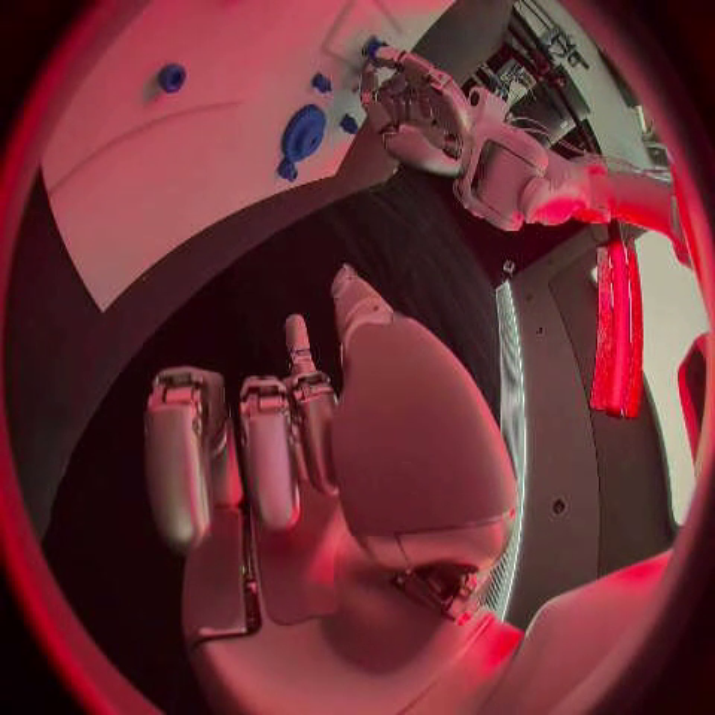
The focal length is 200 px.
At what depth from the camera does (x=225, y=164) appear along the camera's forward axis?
13.5cm

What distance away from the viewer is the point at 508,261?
173.1 cm

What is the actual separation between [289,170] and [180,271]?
0.166 meters

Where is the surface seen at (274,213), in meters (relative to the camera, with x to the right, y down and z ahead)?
(-0.127, -0.193, 0.293)

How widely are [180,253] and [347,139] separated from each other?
28.9cm

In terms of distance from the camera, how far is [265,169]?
18.5cm

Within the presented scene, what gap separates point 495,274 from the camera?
1.887m

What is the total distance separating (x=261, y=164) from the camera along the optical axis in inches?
6.83

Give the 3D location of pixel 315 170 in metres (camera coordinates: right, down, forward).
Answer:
(-0.058, -0.241, 0.269)

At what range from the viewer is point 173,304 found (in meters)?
0.205

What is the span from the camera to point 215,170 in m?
0.130

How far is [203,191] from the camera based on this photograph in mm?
135

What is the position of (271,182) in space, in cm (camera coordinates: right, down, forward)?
(-10.2, -18.1, 21.3)

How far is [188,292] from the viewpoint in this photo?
0.728 feet
